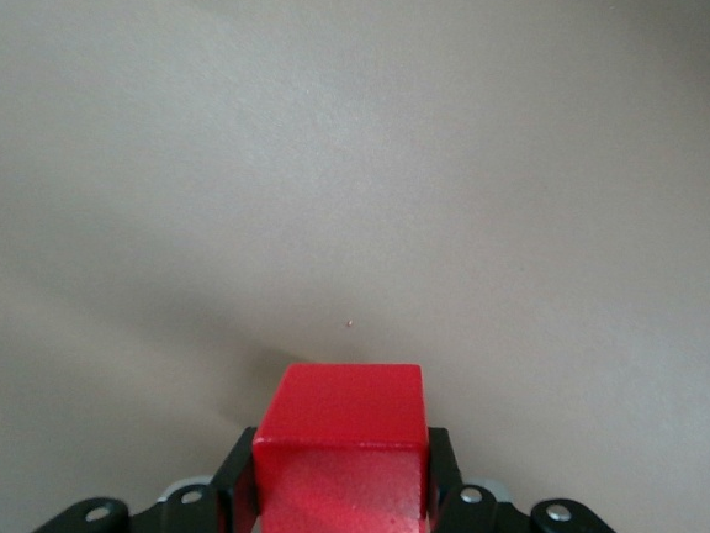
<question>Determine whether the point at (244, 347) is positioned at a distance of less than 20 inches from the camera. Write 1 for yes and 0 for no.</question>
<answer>1</answer>
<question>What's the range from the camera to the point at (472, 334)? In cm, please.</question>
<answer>30.2 centimeters, roughly.</answer>
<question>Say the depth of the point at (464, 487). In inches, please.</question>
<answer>Close to 4.6 inches.</answer>
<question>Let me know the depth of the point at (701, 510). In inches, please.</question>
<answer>That's 12.7 inches.</answer>
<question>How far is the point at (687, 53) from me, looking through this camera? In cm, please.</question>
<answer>Maybe 29.7 centimeters.</answer>
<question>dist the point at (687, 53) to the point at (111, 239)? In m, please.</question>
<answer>The distance is about 0.375 meters.</answer>
